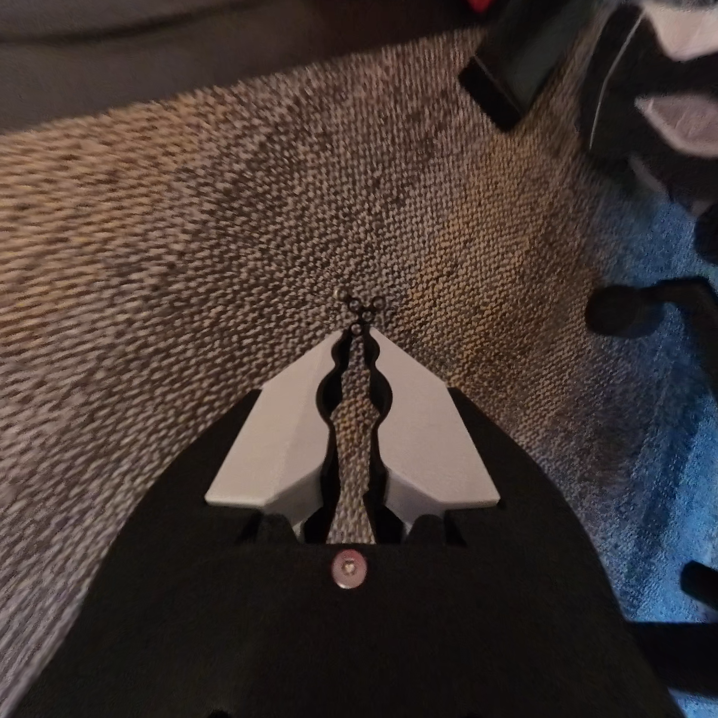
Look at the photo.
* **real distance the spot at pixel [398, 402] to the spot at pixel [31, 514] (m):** 0.264
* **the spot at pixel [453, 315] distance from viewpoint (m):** 0.312
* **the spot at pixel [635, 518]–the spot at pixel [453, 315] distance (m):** 0.409
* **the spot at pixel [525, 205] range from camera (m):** 0.344
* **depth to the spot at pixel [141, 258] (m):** 0.216
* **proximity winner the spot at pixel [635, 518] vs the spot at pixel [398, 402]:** spot at pixel [398, 402]
